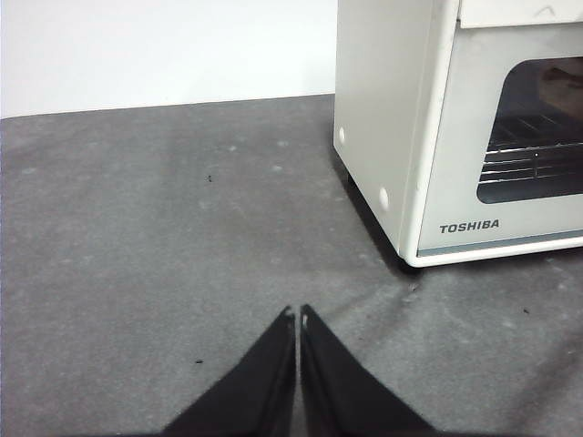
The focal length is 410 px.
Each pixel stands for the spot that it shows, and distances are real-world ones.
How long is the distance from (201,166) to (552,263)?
0.363 meters

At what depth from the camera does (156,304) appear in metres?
0.294

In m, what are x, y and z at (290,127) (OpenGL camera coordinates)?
(-0.012, 0.131, -0.587)

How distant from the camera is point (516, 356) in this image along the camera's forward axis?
9.85 inches

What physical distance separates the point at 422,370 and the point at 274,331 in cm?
17.3

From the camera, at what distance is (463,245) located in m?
0.280

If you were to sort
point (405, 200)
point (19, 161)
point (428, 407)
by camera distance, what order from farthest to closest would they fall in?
point (19, 161), point (405, 200), point (428, 407)

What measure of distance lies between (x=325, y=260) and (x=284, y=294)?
0.164ft

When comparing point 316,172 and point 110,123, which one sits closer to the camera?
point 316,172

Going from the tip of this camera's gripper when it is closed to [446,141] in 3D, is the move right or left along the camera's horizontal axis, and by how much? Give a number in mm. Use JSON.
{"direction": "right", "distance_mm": 82}

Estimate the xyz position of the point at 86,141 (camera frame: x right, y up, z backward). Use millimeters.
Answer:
(-283, 104, -555)

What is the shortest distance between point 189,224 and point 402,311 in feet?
0.672

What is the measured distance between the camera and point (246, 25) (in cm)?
63.2

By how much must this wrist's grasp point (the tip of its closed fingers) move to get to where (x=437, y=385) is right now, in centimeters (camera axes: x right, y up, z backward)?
(7.8, -6.5, -11.2)

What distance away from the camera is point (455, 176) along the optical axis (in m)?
0.247

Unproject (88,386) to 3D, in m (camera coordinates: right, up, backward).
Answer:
(-0.120, -0.096, -0.239)

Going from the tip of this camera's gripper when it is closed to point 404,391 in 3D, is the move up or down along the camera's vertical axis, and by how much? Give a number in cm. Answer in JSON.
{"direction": "down", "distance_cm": 6.7}

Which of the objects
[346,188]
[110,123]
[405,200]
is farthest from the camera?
[110,123]

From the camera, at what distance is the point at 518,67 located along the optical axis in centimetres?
21.5

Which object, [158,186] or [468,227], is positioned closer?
[468,227]

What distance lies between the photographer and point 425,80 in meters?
0.219

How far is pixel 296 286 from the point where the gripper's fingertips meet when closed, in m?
0.185

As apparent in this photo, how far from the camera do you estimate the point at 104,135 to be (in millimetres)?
573

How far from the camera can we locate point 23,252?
350 mm

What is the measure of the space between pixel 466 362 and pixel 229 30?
0.575 metres

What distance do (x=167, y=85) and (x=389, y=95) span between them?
1.618ft

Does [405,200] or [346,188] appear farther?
[346,188]
